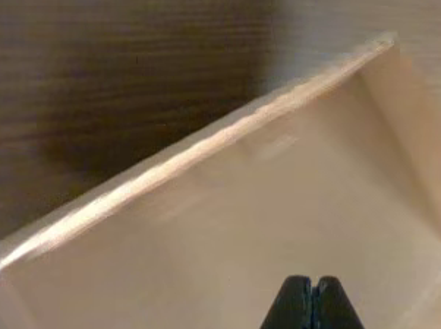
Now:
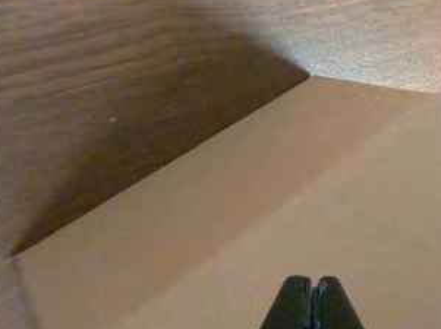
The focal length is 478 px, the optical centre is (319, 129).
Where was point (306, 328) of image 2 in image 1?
on the gripper
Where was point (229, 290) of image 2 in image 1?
out of view
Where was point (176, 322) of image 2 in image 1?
out of view
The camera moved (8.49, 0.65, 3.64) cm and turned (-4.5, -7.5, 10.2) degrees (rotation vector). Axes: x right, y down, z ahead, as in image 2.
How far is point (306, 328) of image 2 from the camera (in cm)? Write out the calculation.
Same point in image 1: it moves with the camera, so can't triangulate
Depth by eye ≈ 7.2 cm
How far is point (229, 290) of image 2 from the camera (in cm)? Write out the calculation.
Same point in image 1: out of view, so can't triangulate
Depth by eye ≈ 16.6 cm
